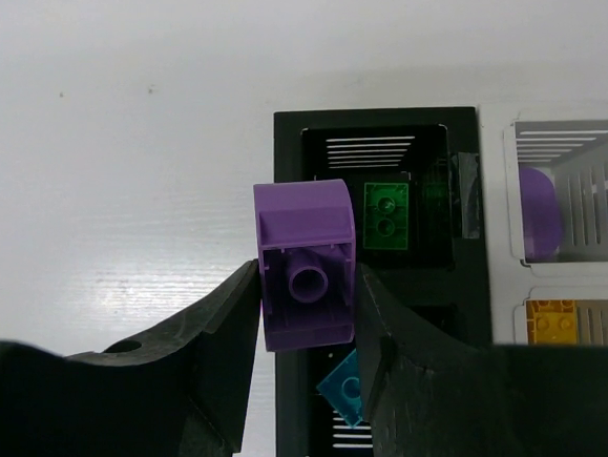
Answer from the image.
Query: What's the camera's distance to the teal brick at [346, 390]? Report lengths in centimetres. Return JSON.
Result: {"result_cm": 24.2}
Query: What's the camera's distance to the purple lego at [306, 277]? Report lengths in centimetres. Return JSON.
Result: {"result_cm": 15.2}
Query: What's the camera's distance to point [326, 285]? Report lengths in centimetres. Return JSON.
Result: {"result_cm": 14.3}
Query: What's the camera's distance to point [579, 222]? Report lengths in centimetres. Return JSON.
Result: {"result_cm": 27.0}
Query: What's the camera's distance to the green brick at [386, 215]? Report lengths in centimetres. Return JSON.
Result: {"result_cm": 29.2}
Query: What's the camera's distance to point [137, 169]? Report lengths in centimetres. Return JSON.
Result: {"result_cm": 35.8}
